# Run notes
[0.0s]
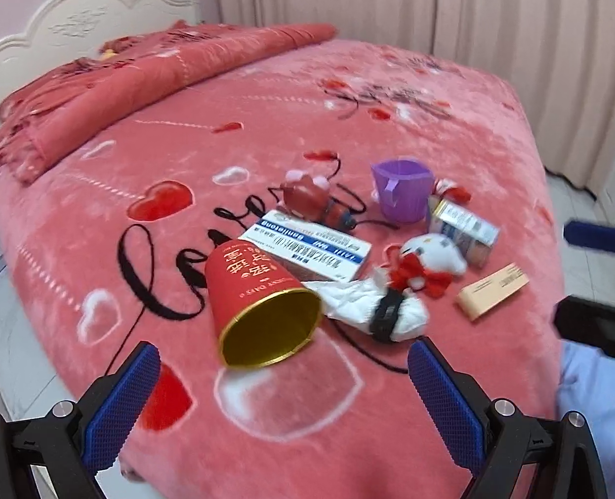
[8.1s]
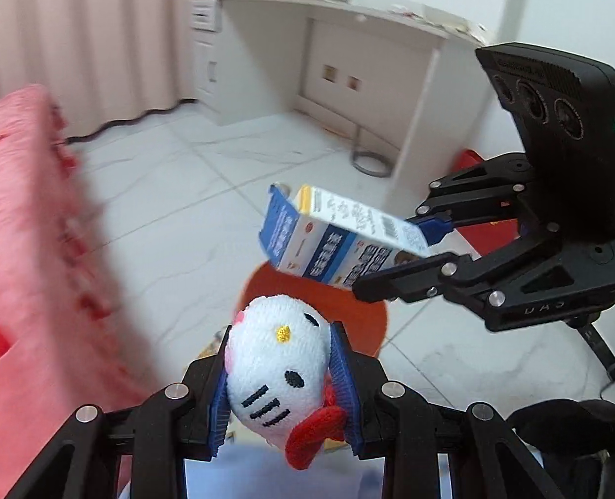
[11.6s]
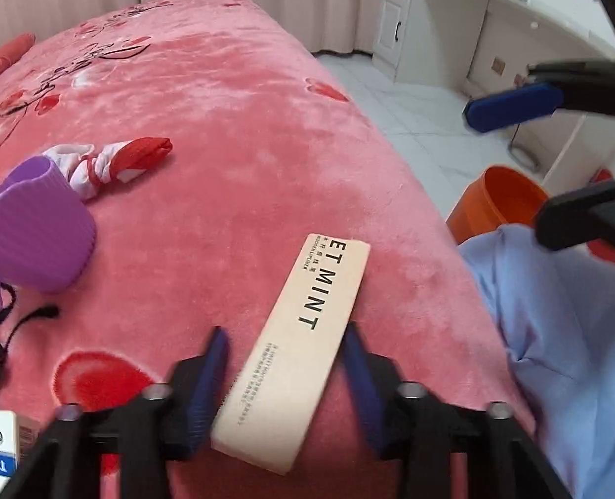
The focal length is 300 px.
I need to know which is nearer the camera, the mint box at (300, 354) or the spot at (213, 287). mint box at (300, 354)
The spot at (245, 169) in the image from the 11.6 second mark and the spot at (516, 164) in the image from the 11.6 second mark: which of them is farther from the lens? spot at (516, 164) in the image from the 11.6 second mark
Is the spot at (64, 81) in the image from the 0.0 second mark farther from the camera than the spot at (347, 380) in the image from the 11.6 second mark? Yes.
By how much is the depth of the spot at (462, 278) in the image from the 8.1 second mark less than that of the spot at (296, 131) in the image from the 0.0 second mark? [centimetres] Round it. 37
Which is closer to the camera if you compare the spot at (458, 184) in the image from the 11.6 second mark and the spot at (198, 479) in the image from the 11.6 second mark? spot at (198, 479) in the image from the 11.6 second mark
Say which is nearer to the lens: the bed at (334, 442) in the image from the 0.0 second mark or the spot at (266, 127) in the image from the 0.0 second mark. bed at (334, 442) in the image from the 0.0 second mark
